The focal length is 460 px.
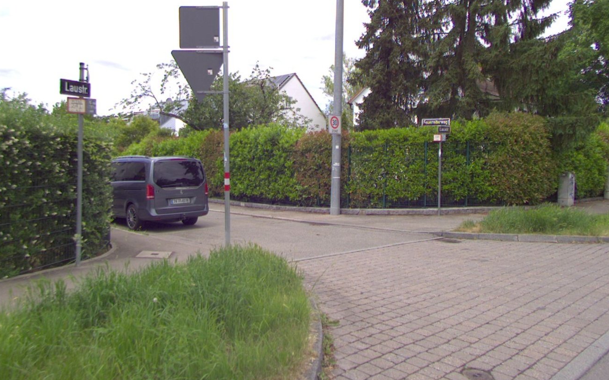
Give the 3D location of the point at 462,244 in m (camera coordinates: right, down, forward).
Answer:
(3.16, 1.03, 9.74)

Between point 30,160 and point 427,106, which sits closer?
point 30,160

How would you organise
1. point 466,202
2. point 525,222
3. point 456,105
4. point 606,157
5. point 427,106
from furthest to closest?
point 606,157, point 427,106, point 456,105, point 466,202, point 525,222

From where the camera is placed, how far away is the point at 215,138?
20278 millimetres

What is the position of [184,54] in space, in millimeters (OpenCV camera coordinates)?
(-1743, -1914, 6519)

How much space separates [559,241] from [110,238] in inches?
362

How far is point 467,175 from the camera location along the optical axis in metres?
14.2

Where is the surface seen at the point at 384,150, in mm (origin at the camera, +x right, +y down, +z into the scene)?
(2428, -1183, 14472)

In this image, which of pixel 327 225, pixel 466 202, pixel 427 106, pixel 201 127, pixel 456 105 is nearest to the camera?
pixel 327 225

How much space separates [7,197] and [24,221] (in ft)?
2.72

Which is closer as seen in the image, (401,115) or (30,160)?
(30,160)

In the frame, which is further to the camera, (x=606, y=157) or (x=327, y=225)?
(x=606, y=157)

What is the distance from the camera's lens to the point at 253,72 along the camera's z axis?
21489mm

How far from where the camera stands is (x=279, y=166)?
55.9 feet

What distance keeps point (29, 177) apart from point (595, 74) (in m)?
62.1

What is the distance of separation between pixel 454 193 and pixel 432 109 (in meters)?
4.51

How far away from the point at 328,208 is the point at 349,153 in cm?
191

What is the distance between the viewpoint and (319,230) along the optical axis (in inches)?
462

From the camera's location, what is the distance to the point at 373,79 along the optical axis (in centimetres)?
1596

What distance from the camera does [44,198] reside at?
5656 mm

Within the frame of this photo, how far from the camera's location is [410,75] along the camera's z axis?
1677cm

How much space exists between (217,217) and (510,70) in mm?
10931

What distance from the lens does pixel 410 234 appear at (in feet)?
36.4
